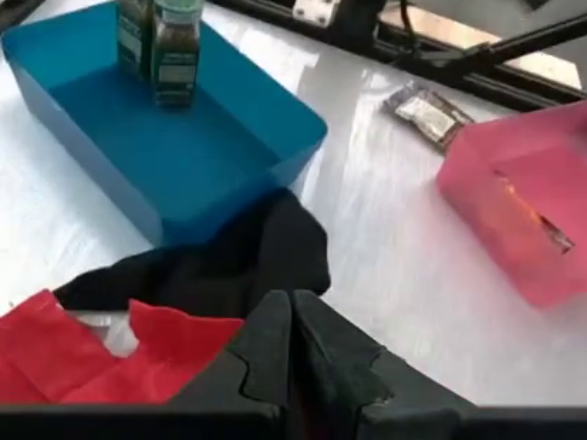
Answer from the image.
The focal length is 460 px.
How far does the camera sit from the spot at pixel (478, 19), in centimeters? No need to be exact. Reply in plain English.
In camera coordinates, the spot at pixel (478, 19) has a depth of 282 centimeters.

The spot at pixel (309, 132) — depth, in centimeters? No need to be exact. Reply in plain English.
From the viewpoint of this photo, the spot at pixel (309, 132) is 44 centimeters away.

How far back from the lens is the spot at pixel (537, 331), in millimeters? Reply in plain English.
The camera sees the spot at pixel (537, 331) at a depth of 439 millimeters.

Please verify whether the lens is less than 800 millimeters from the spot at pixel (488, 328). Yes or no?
Yes

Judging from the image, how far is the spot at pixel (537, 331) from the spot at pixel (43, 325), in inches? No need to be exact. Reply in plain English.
The estimated distance from the spot at pixel (43, 325) to the spot at pixel (537, 331) is 16 inches.

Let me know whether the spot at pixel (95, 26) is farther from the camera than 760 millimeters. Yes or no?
No

